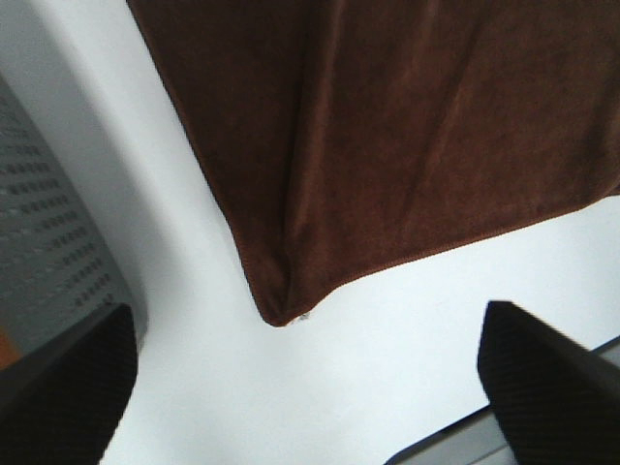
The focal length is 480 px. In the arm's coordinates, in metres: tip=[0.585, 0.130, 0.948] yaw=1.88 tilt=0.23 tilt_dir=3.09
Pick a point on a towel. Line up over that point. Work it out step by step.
Towel: at (407, 137)
Where the gripper would land: (277, 212)
Gap right in the picture ≈ 0.090 m
Gap up in the picture ≈ 0.053 m
Picture right, in the arm's axes = (cos(yaw), sin(yaw)) = (cos(1.88), sin(1.88)) = (-0.304, 0.953)
Picture up, in the arm's axes = (-sin(yaw), cos(yaw)) = (-0.953, -0.304)
Move = gap right × picture right + gap up × picture up = 0.090 × (-0.304, 0.953) + 0.053 × (-0.953, -0.304) = (-0.078, 0.070) m
Target = tip + move = (0.585, 0.130) + (-0.078, 0.070) = (0.507, 0.200) m
Distance to move = √((-0.078)² + 0.070²) = 0.105 m
Lined up before moving (within 0.02 m)? 0.105 ≥ 0.02, so no
